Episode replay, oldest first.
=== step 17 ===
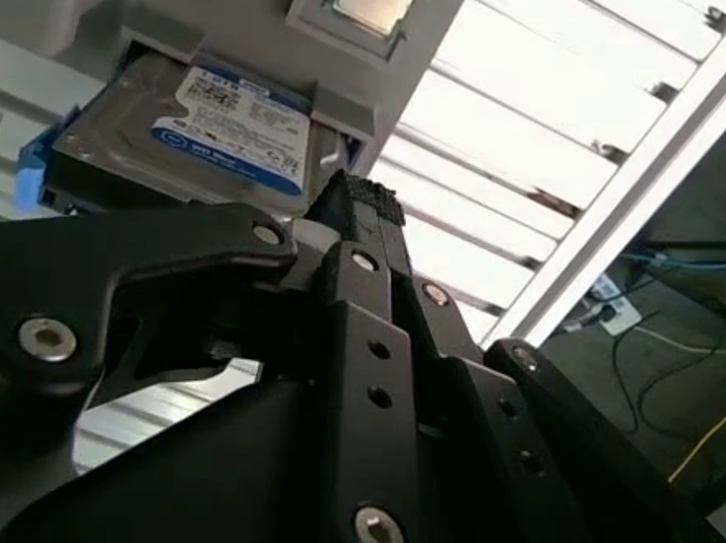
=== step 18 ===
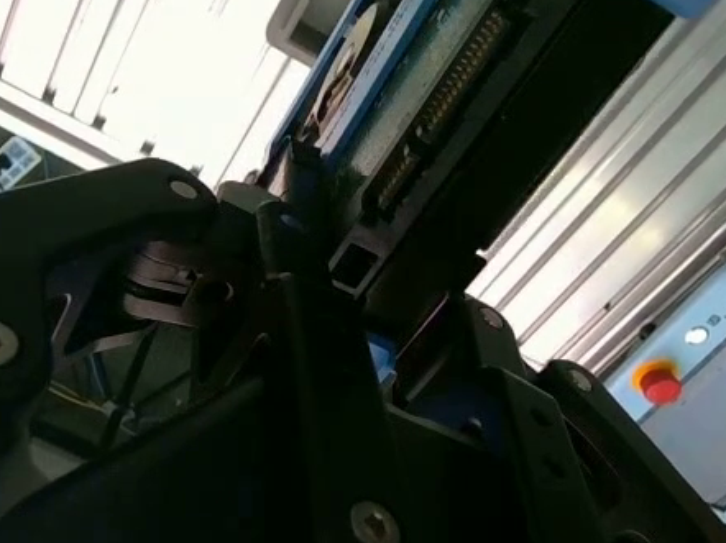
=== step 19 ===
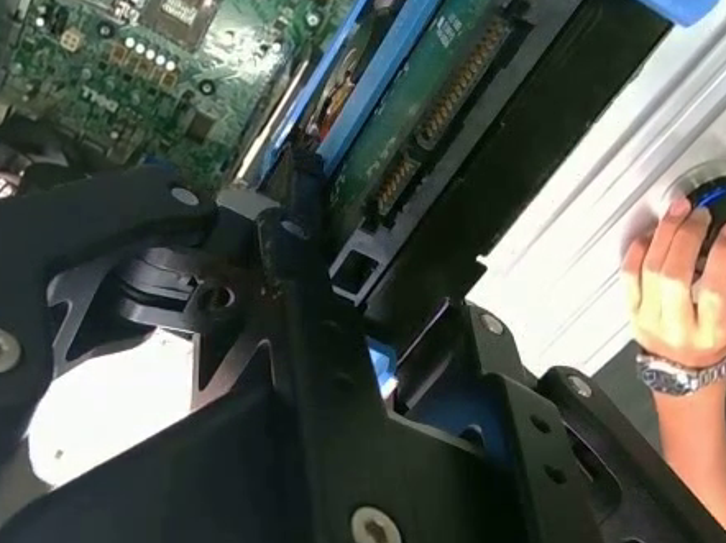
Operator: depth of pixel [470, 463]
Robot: 91 millimeters
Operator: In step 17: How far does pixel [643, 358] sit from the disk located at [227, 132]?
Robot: 1474 millimeters
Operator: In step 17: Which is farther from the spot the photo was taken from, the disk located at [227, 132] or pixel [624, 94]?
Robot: Pixel [624, 94]
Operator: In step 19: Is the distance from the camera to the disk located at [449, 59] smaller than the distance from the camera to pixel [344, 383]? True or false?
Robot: False
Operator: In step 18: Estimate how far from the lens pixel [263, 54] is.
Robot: 452 millimeters
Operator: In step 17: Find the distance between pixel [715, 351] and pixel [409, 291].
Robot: 1606 millimeters
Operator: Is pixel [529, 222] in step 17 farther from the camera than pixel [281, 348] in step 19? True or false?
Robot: True
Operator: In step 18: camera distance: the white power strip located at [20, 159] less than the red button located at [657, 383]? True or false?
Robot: False
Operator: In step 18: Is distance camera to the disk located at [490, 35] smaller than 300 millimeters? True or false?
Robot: True
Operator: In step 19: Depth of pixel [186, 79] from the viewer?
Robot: 429 millimeters
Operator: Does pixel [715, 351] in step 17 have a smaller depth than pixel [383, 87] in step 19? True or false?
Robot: False
